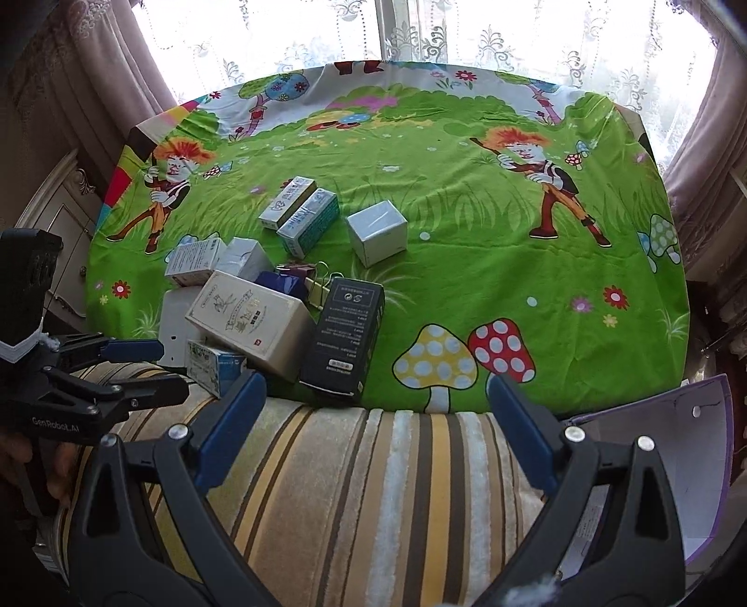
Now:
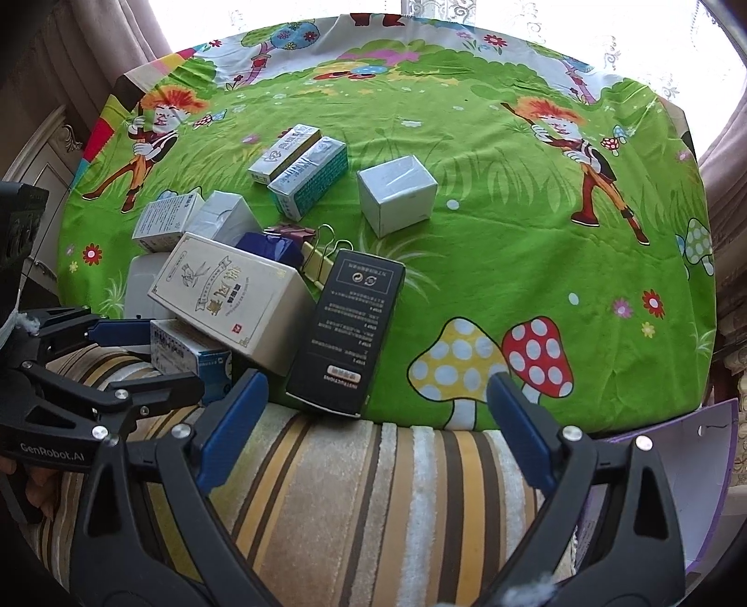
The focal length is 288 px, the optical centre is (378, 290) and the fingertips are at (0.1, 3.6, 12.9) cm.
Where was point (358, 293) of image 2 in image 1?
[349, 308]
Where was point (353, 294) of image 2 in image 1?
[345, 308]
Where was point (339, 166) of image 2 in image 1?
[332, 212]
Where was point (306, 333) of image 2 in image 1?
[310, 344]
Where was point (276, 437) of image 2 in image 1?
[279, 428]
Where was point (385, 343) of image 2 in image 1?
[373, 347]
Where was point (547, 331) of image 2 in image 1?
[508, 329]
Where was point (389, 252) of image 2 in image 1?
[375, 278]
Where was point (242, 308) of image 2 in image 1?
[261, 328]
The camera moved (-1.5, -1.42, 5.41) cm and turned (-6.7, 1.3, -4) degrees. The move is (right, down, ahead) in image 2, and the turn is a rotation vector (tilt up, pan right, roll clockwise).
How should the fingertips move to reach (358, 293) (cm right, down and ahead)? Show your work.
In image 1: (349, 308)
Lens distortion: small
Corrected for the turn = (349, 308) rotated by (6.7, -1.3, 4) degrees = (342, 272)
Parallax in y = 272 − 293 = -21 px
Pixels from centre = 272 − 290 = -18 px
Depth = (focal length × move down − pixels from centre × move ahead) ÷ parallax = (288 × (-1.42) − (-18) × 5.41) ÷ (-21) = (-408.96 − (-97.38)) ÷ (-21) = -311.58 ÷ (-21) = 14.8 cm
Right of the camera = (x − centre x) × depth ÷ focal length = (358 − 378) × 14.8 ÷ 288 = -1.0 cm
Down from the camera = (y − centre y) × depth ÷ focal length = (293 − 290) × 14.8 ÷ 288 = 0.2 cm
From the fingertips = (right, down, depth) − fingertips = (-1.0, 0.2, 14.8) − (0.1, 3.6, 12.9) = (-1.1, -3.4, 1.9) cm
Is that point where the fingertips would close? no
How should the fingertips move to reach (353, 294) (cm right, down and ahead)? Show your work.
In image 1: (345, 308)
Lens distortion: small
Corrected for the turn = (345, 308) rotated by (6.7, -1.3, 4) degrees = (338, 272)
Parallax in y = 272 − 294 = -22 px
Pixels from centre = 272 − 290 = -18 px
Depth = (focal length × move down − pixels from centre × move ahead) ÷ parallax = (288 × (-1.42) − (-18) × 5.41) ÷ (-22) = (-408.96 − (-97.38)) ÷ (-22) = -311.58 ÷ (-22) = 14.2 cm
Right of the camera = (x − centre x) × depth ÷ focal length = (353 − 378) × 14.2 ÷ 288 = -1.2 cm
Down from the camera = (y − centre y) × depth ÷ focal length = (294 − 290) × 14.2 ÷ 288 = 0.2 cm
From the fingertips = (right, down, depth) − fingertips = (-1.2, 0.2, 14.2) − (0.1, 3.6, 12.9) = (-1.3, -3.4, 1.3) cm
Is that point where the fingertips would close? no
